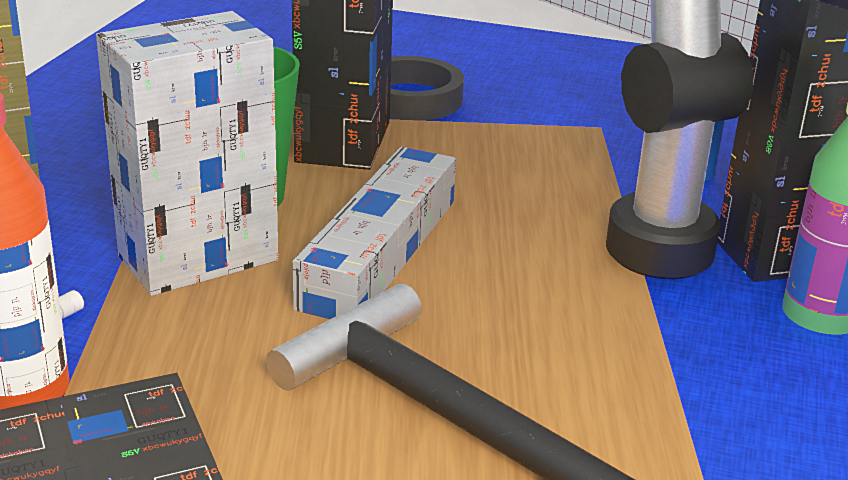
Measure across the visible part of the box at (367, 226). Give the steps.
Physical size ≈ 5.9 cm
Opposite edges: (345, 206), (405, 263)
Apparent size = sqrt((405 - 345)^2 + (263 - 206)^2) = 83 px
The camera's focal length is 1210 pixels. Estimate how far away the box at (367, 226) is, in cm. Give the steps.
Depth = focal length * physical size / apparent size = 1210 * 5.9 / 83 = 86.0 cm
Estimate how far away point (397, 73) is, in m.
1.159
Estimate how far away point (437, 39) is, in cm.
127.3
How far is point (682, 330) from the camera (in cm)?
81.4
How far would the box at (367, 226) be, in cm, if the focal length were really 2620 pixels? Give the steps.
Depth = focal length * physical size / apparent size = 2620 * 5.9 / 83 = 186.2 cm
